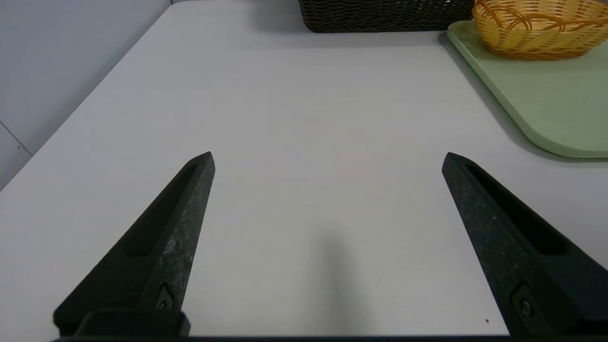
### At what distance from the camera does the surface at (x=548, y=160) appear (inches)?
9.5 in

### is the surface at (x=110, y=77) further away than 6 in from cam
Yes

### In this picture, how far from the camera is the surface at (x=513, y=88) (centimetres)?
30.8 cm

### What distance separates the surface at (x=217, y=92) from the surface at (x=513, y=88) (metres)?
0.307 m

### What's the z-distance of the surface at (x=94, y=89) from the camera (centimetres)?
34.7 cm

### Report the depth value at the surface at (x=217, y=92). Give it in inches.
13.0 in

